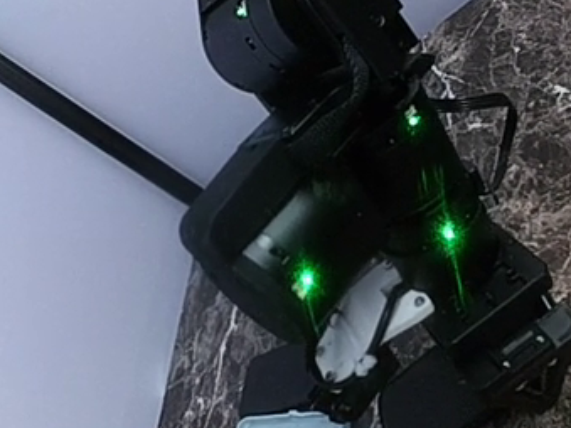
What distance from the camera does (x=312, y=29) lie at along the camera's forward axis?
207 mm

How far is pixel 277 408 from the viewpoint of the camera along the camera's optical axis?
0.510 metres

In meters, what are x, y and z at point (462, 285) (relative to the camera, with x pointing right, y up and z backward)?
(0.085, -0.034, -0.269)

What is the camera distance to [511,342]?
265mm

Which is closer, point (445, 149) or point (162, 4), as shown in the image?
point (445, 149)

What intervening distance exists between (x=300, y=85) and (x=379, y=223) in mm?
65

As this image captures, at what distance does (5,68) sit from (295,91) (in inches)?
30.68

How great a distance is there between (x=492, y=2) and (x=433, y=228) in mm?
461

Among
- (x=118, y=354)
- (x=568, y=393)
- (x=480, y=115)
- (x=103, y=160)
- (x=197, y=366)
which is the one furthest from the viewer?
(x=103, y=160)

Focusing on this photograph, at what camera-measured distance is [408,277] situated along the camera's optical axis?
282mm

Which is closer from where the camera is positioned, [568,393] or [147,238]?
[568,393]

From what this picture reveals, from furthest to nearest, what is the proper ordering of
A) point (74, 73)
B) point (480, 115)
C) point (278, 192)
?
point (74, 73) > point (480, 115) > point (278, 192)

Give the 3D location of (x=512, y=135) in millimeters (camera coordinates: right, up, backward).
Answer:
(178, 63, -429)

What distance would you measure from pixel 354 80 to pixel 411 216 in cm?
7.2

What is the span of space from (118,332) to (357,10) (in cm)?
68.0

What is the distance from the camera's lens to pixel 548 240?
1.233ft

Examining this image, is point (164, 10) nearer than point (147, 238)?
Yes

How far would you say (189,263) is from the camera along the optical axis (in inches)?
37.12

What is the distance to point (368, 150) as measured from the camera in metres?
0.233

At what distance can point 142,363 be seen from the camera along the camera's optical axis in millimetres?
781

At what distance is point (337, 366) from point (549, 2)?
433 millimetres

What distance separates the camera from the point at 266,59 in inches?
8.76

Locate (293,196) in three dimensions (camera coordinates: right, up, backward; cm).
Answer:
(0.3, 0.7, -22.0)
